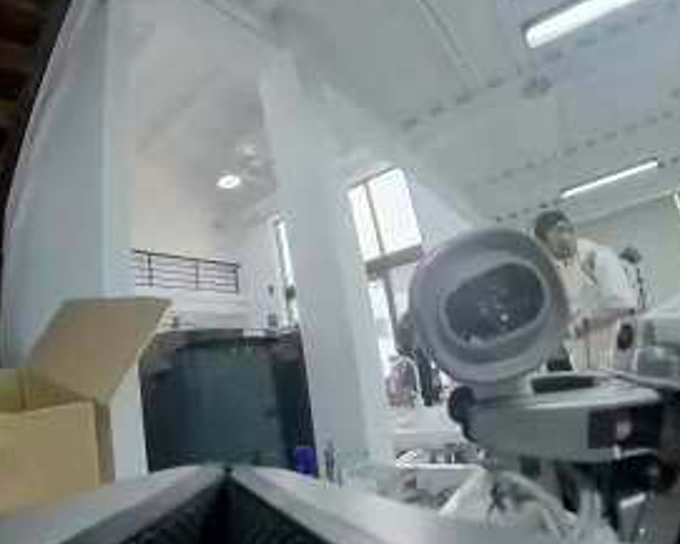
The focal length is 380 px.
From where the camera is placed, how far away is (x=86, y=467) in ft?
1.741

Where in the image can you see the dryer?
(490,307)

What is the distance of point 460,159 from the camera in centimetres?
377.5

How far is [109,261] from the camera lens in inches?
35.71

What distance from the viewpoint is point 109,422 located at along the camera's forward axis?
2.601 feet

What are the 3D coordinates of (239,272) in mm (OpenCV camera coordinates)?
(-1443, -6, 5395)

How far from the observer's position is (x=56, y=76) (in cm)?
146.8

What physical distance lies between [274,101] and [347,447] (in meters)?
1.597

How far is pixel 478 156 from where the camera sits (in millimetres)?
3827

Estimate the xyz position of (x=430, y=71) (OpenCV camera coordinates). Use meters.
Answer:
(0.671, -1.360, 2.540)

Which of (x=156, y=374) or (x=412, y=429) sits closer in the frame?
(x=156, y=374)

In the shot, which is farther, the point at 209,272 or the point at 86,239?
the point at 209,272

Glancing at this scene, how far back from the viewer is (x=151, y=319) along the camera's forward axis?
715 millimetres

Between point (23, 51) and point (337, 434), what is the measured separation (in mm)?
2174

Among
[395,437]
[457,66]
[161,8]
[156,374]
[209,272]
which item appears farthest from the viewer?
[209,272]

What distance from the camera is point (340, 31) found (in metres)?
2.024

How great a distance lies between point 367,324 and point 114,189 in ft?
3.550

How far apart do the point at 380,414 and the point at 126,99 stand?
151.4cm
